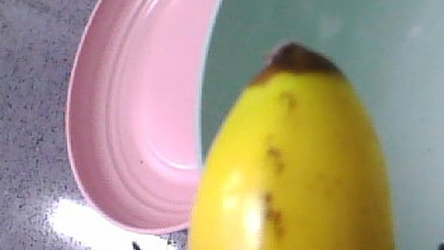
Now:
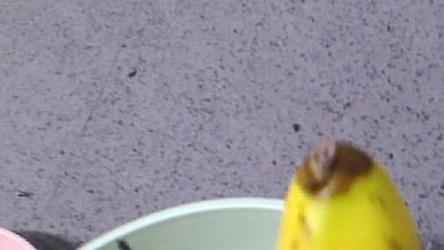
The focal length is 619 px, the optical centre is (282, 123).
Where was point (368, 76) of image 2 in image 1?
out of view
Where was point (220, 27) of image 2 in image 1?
out of view
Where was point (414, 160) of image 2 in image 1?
out of view
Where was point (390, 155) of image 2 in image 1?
out of view
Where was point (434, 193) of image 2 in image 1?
out of view
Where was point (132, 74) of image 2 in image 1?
out of view
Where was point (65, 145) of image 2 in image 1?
out of view
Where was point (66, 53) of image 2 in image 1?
out of view
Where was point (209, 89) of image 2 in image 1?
out of view
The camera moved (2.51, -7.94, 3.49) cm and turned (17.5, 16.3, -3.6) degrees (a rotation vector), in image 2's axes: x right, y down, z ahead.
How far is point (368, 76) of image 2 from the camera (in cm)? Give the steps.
In image 1: out of view, so can't triangulate
Depth ≈ 32.3 cm
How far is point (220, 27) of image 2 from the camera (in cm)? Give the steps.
In image 1: out of view, so can't triangulate
Depth ≈ 38.9 cm
